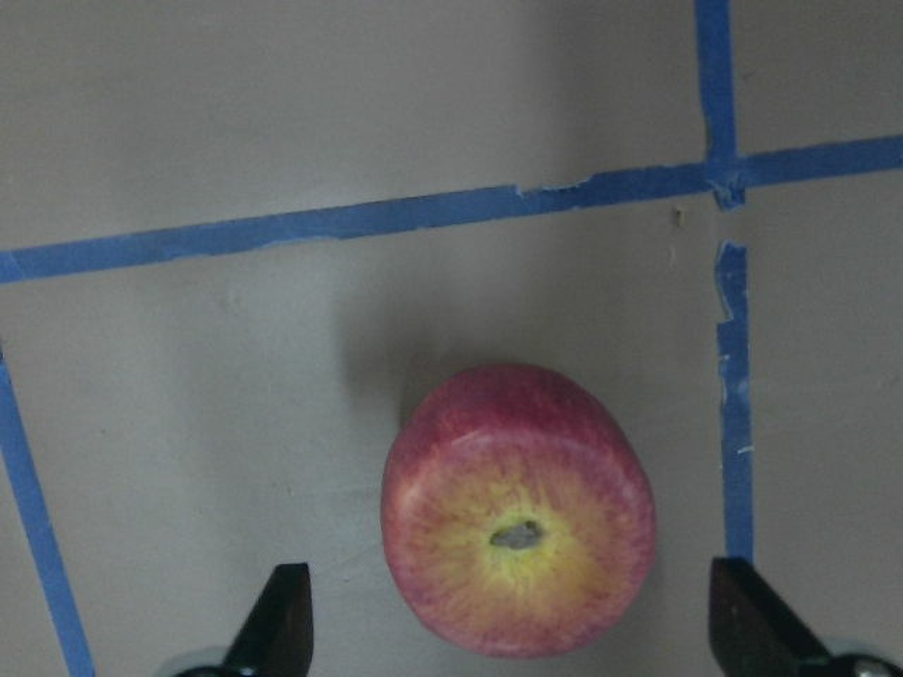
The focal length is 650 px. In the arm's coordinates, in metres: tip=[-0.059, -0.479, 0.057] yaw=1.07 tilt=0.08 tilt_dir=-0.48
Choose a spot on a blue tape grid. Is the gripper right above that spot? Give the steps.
Blue tape grid: pixel (14, 444)
Spot straight below the gripper: (506, 575)
Error right in the image: about -0.160 m
Error up in the image: about 0.014 m
Image right, in the arm's axes = (cos(yaw), sin(yaw)) = (cos(1.07), sin(1.07)) = (0.480, 0.877)
Image up, in the arm's axes = (-sin(yaw), cos(yaw)) = (-0.877, 0.480)
Move = error right * image right + error up * image up = -0.160 * (0.480, 0.877) + 0.014 * (-0.877, 0.480) = (-0.089, -0.134) m
New position = tip + move = (-0.059, -0.479) + (-0.089, -0.134) = (-0.148, -0.613) m
Distance to move = sqrt((-0.089)^2 + (-0.134)^2) = 0.161 m
Lined up (within 0.02 m)? 0.161 >= 0.02, so no
